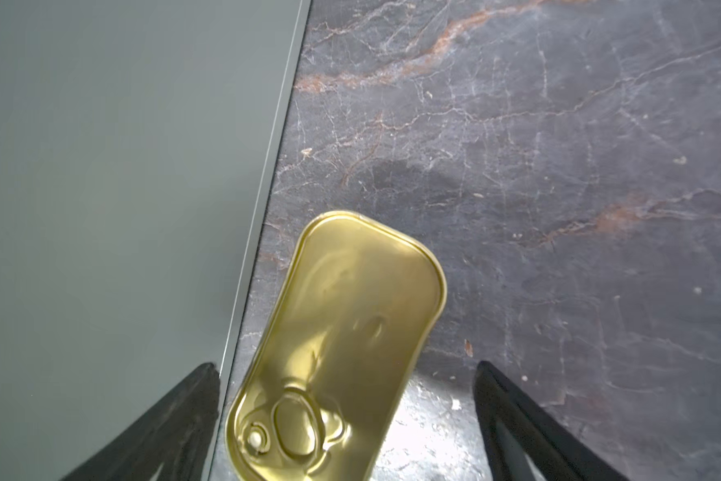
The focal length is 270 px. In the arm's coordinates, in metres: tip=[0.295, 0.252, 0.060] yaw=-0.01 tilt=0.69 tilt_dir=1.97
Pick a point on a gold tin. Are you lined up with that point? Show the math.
Gold tin: pixel (359, 305)
Spot straight below the gripper: (344, 380)
Error right in the picture ≈ 0.006 m
Error up in the picture ≈ 0.025 m
Picture right, in the arm's axes = (cos(yaw), sin(yaw)) = (cos(-0.01), sin(-0.01)) = (1.000, -0.010)
Picture up, in the arm's axes = (-sin(yaw), cos(yaw)) = (0.010, 1.000)
Move = error right × picture right + error up × picture up = 0.006 × (1.000, -0.010) + 0.025 × (0.010, 1.000) = (0.006, 0.025) m
Goal = tip + move = (0.295, 0.252) + (0.006, 0.025) = (0.301, 0.277) m
Distance to move = √(0.006² + 0.025²) = 0.026 m
Lined up (within 0.02 m)? 0.026 ≥ 0.02, so no
